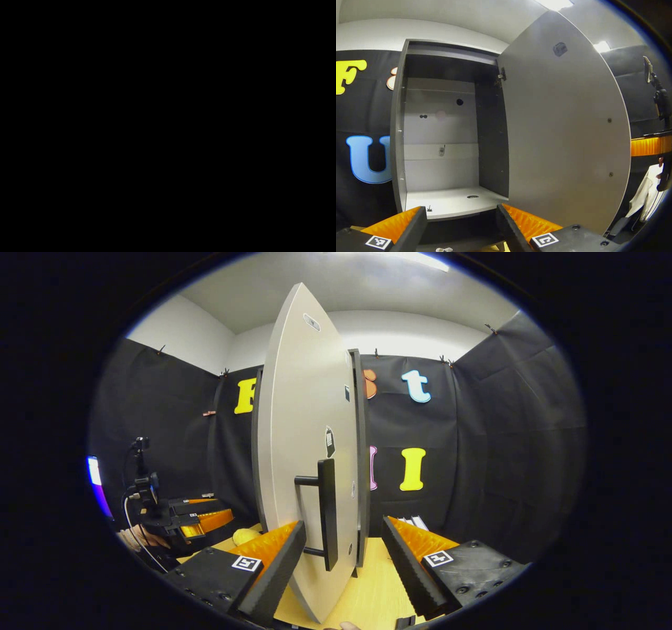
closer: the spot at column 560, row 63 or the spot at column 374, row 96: the spot at column 560, row 63
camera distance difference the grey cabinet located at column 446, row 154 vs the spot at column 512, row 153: 14.1 cm
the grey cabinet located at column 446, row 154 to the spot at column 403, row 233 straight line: 59.0 cm
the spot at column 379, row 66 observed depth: 64.4 cm
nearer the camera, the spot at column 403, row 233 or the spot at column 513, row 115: the spot at column 403, row 233
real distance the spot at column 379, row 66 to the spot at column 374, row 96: 28.4 cm
